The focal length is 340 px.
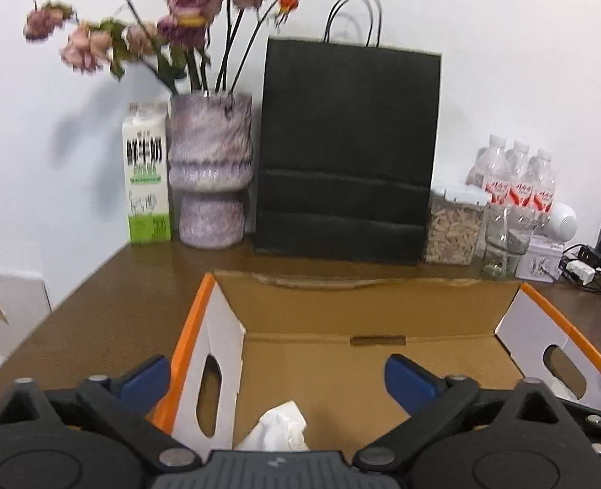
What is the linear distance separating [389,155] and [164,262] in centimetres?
37.0

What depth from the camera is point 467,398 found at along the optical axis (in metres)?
0.081

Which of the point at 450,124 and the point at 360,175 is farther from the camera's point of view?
the point at 450,124

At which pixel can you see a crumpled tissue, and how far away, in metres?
(281, 427), 0.202 metres

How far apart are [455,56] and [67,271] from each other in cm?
97.0

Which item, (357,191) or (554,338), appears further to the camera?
(357,191)

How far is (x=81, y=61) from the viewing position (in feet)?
1.075

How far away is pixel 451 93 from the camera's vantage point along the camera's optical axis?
548mm

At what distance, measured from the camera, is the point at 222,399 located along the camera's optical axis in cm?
22.2

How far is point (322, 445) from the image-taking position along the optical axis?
217 millimetres

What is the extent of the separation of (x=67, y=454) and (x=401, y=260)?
531 millimetres

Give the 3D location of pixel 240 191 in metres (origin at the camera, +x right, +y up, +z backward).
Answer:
(-0.095, 0.085, -0.537)

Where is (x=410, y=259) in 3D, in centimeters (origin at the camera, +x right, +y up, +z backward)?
(17.8, -2.3, -53.2)

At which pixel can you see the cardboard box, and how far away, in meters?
[372,370], 0.298 meters

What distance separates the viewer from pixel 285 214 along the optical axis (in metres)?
0.517

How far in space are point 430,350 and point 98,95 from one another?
28.30 inches

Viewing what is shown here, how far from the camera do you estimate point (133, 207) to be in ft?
1.732

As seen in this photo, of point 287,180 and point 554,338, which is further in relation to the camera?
point 287,180

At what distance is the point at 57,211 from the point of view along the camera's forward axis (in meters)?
0.644
